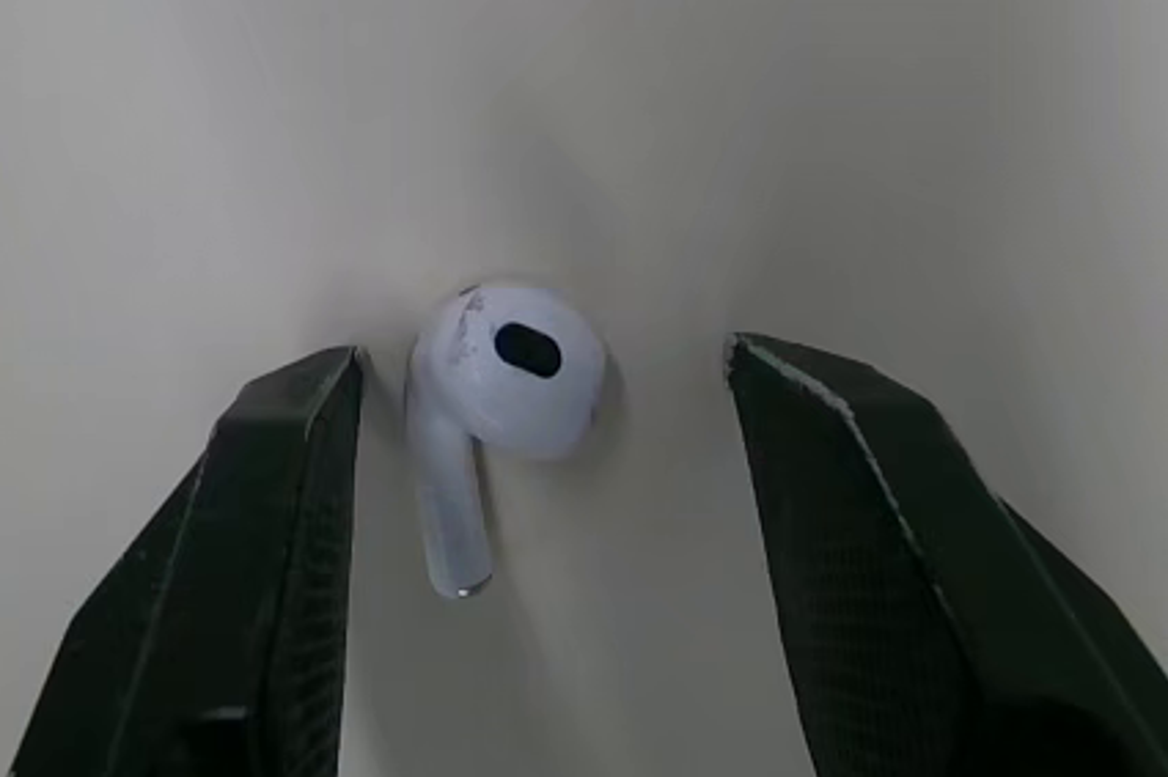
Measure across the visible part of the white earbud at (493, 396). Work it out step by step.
Real size ≈ 2.4 cm
Edge pixels: (420, 507), (560, 297)
Size in the image = √((560 − 420)² + (507 − 297)²) = 252 px
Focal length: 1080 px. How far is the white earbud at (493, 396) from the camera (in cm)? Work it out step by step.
Distance from the camera = focal length × real size ÷ size in the image = 1080 × 2.4 ÷ 252 = 10.3 cm
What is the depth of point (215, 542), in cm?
6.9
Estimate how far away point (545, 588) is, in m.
0.103
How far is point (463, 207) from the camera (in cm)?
9.8
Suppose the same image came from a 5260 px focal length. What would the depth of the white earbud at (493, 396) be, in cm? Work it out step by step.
Distance from the camera = focal length × real size ÷ size in the image = 5260 × 2.4 ÷ 252 = 50.1 cm
